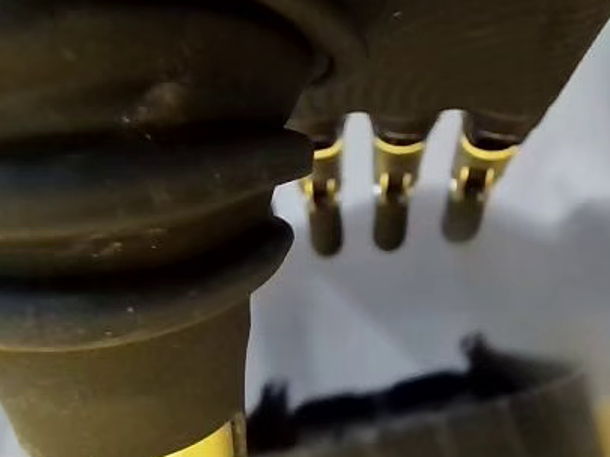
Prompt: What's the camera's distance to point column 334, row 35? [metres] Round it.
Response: 0.07 metres

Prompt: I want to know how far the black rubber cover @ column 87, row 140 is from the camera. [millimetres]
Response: 55 millimetres

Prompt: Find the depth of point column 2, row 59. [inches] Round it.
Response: 2 inches

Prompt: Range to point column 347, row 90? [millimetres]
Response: 87 millimetres

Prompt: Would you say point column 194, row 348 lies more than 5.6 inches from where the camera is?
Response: no

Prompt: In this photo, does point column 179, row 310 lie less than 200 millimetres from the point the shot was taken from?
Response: yes

